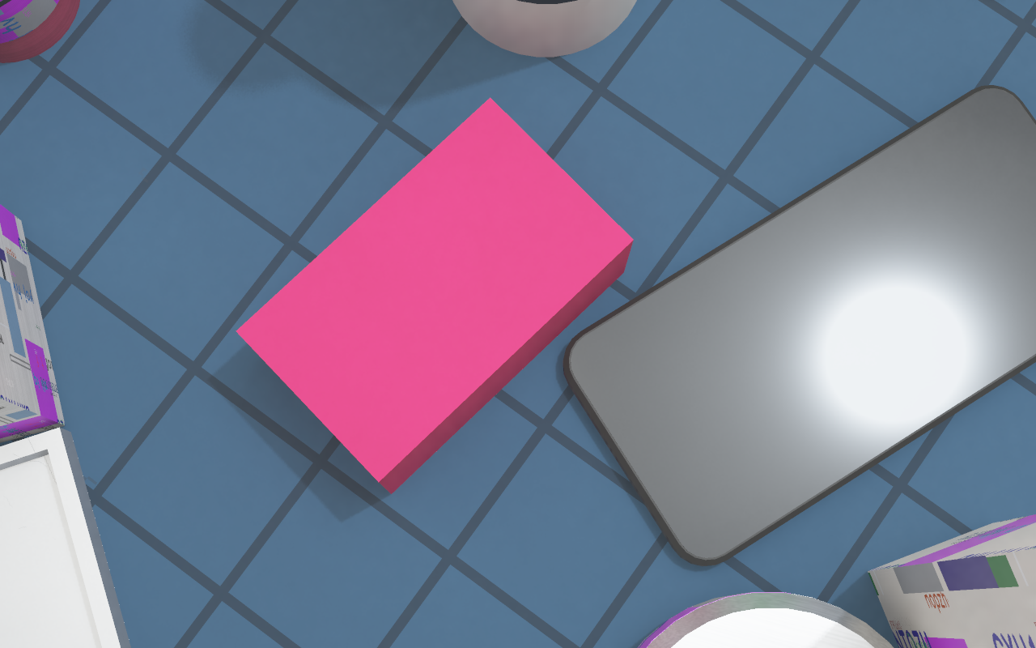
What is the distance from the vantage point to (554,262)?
0.401 meters

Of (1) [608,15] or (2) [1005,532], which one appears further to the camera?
(1) [608,15]

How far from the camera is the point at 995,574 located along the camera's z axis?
314 mm

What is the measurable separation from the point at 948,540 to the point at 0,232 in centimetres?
27.3

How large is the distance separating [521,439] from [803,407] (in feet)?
0.259

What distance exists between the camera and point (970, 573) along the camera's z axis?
331mm

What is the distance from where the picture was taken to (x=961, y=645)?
0.358 m

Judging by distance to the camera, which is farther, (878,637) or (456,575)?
(456,575)

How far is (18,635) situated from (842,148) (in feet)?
0.885

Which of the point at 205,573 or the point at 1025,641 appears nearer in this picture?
the point at 1025,641

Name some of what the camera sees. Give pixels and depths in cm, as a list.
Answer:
- phone (823, 331): 42.9 cm

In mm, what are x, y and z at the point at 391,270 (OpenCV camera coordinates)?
(-33, -14, 401)

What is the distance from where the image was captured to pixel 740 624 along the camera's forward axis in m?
0.388

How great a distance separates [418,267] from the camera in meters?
0.401

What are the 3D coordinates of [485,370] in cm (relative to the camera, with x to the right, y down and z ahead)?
(-0.8, 1.2, 39.6)

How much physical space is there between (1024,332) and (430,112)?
0.592ft

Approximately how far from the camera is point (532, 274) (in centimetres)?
40.1

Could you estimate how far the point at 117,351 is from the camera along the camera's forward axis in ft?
1.433
